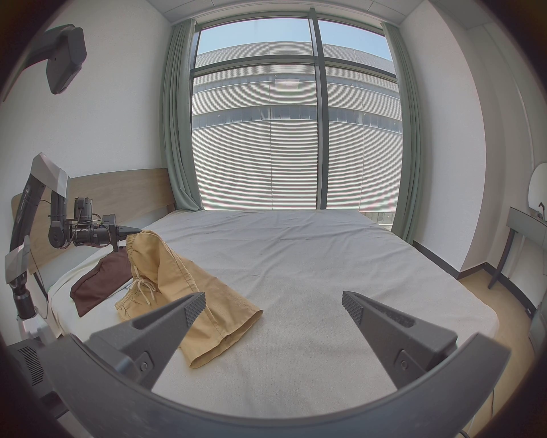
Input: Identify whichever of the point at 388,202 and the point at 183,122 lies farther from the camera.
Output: The point at 388,202
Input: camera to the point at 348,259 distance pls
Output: About 0.59 m
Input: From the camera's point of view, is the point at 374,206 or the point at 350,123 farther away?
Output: The point at 374,206
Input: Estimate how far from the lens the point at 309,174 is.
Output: About 1.48 m
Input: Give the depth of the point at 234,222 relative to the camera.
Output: About 1.10 m
